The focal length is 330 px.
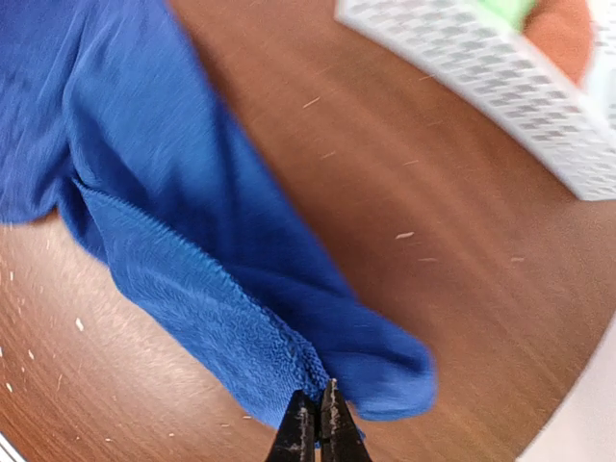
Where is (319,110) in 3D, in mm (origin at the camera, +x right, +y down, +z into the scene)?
(4, -78, 206)

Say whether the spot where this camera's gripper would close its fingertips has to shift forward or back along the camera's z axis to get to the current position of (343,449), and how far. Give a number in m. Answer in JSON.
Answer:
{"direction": "back", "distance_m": 0.032}

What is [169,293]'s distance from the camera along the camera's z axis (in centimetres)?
16.0

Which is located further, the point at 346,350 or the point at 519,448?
the point at 519,448

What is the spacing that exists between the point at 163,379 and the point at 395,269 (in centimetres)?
17.2

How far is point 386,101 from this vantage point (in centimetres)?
21.1

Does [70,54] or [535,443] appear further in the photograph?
[535,443]

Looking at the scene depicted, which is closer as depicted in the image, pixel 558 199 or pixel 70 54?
pixel 70 54

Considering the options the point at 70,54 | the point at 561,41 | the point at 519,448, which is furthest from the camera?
the point at 519,448

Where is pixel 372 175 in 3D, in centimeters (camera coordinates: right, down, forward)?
(3.9, -3.5, 20.8)

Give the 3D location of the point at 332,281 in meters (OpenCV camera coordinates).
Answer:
(0.012, 0.032, 0.199)

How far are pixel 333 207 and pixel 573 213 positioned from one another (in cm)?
22.0

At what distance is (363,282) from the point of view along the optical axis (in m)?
0.204

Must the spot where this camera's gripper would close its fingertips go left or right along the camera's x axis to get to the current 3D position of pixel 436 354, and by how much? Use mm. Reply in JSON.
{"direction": "right", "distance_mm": 85}

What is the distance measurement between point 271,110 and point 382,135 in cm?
7.5

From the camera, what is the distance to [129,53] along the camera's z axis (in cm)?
19.0

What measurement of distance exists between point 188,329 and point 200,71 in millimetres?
164

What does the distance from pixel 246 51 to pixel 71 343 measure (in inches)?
9.59

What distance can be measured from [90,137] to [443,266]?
0.257m

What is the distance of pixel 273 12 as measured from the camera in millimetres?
206

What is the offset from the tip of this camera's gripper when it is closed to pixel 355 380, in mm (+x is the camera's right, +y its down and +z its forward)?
(24, 38, 91)

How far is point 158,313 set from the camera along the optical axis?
169 mm

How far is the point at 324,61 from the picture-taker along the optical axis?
20.8cm

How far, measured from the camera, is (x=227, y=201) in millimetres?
194

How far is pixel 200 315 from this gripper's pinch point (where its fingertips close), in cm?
9.0

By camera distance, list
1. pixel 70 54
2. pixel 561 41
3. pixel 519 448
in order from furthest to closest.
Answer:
pixel 519 448, pixel 70 54, pixel 561 41

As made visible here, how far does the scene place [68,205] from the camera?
17.7cm
